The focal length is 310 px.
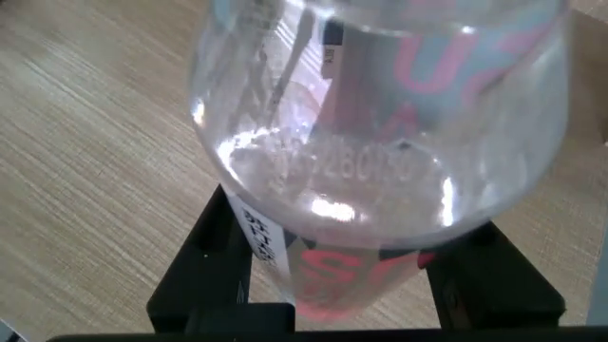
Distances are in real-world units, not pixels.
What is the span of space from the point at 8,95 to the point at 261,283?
0.732 ft

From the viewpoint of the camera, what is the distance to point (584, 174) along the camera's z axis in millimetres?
233

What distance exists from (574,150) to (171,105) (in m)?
0.312

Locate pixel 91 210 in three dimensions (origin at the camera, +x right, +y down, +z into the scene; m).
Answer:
(-0.142, 0.027, 0.205)

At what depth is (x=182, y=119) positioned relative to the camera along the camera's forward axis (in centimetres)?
23.1

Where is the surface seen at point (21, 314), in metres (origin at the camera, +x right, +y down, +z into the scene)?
(-0.166, 0.085, 0.180)

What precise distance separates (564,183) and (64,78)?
0.381m

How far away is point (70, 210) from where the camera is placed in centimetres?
20.4

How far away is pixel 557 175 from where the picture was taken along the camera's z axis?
231 mm

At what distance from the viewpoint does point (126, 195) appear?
210 mm

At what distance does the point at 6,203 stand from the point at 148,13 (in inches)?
6.80

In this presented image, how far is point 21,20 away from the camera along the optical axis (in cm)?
24.1

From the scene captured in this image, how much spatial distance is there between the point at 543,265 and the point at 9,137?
1.231 ft

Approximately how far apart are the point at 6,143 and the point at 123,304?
0.139 meters

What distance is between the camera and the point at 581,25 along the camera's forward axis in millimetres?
283

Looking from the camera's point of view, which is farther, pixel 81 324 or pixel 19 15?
pixel 19 15

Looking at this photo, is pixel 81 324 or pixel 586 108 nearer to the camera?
pixel 81 324

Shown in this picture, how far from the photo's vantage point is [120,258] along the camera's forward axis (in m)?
0.196

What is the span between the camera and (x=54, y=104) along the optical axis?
0.221 metres

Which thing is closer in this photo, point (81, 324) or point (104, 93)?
point (81, 324)

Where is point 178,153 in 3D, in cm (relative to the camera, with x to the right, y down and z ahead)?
(-9.1, -1.2, 22.3)
